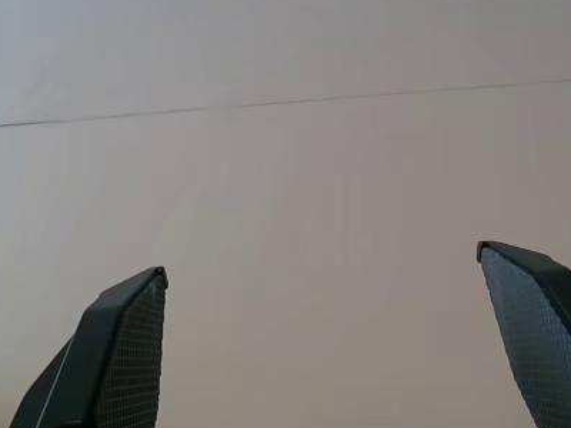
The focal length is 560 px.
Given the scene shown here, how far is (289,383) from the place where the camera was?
261mm

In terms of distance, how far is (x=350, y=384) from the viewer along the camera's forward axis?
0.838 feet

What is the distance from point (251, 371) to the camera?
0.884 feet

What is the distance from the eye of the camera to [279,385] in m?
0.26

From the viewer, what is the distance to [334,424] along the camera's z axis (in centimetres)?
24.1

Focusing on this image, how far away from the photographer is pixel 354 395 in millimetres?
251

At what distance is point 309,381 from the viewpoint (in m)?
0.26

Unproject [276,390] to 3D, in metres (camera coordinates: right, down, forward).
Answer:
(-0.004, 0.082, 0.260)

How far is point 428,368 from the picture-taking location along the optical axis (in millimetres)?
256

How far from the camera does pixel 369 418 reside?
0.24 metres
